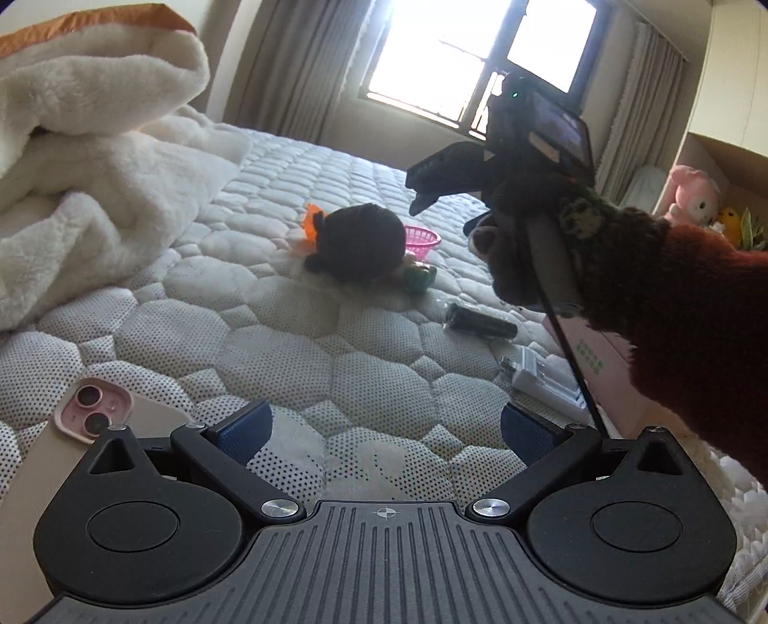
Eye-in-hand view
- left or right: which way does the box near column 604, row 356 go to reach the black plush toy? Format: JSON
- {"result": "left"}
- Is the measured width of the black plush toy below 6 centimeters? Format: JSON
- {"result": false}
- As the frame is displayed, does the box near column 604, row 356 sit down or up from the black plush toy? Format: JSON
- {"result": "down"}
